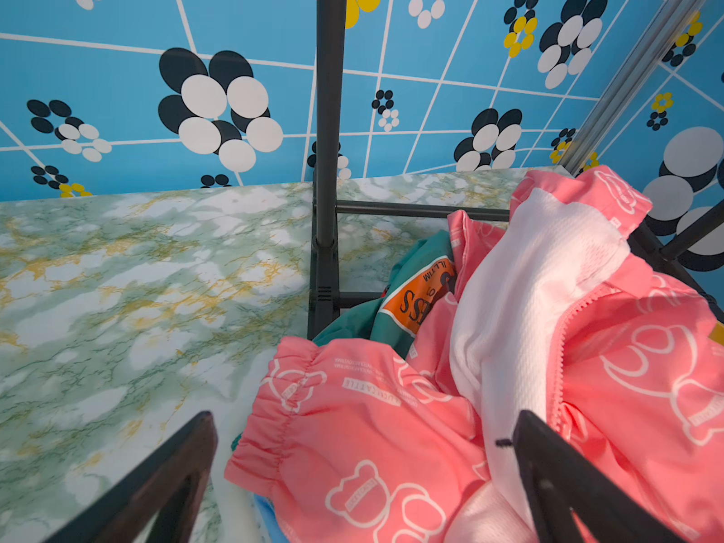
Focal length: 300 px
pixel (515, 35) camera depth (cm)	46.8
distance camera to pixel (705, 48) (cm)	48.5
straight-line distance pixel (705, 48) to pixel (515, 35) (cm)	32.2
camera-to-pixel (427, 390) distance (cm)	17.8
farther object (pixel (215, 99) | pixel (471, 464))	pixel (215, 99)
